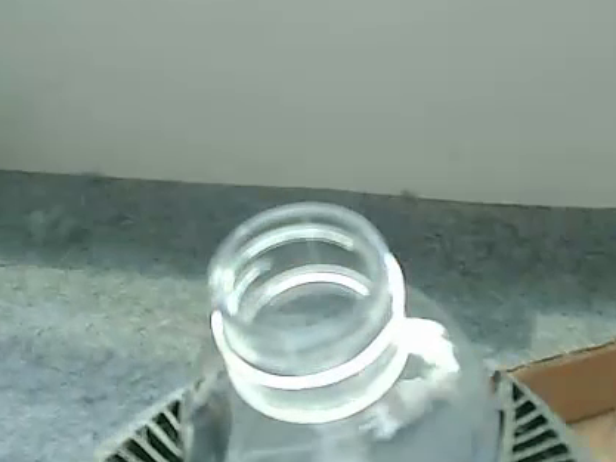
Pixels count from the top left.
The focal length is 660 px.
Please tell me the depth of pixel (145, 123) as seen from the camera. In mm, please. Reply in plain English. Pixel (145, 123) is at a depth of 506 mm.
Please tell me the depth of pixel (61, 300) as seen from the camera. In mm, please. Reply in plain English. Pixel (61, 300) is at a depth of 397 mm.
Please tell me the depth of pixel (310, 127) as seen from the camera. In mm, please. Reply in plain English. Pixel (310, 127) is at a depth of 487 mm.
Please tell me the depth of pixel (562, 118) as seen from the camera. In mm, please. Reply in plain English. Pixel (562, 118) is at a depth of 454 mm.
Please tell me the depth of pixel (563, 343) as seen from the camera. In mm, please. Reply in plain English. Pixel (563, 343) is at a depth of 360 mm.
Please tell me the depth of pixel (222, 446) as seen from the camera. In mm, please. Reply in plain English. Pixel (222, 446) is at a depth of 96 mm.
